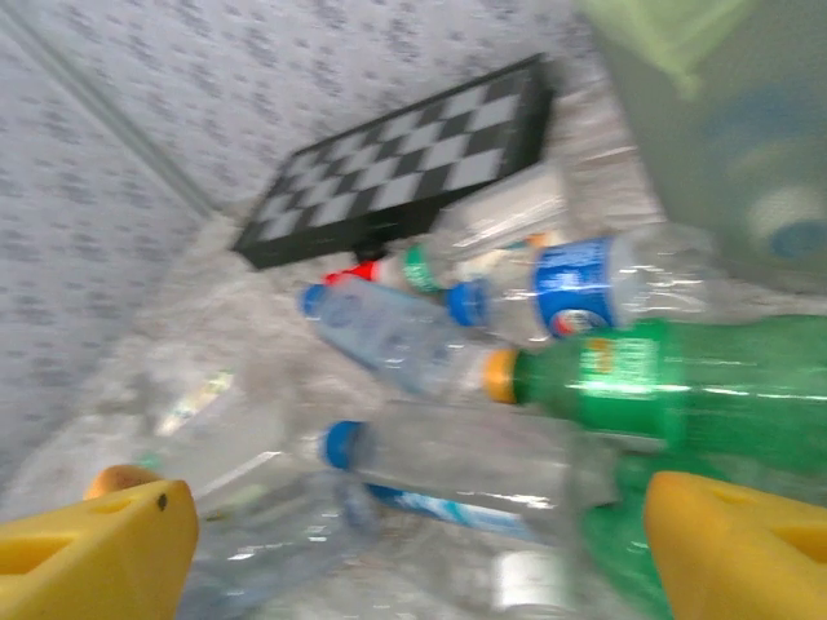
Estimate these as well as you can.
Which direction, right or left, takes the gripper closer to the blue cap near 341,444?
Left

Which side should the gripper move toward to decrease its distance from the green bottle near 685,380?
Right

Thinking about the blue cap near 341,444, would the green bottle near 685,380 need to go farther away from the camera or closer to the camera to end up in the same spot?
Farther

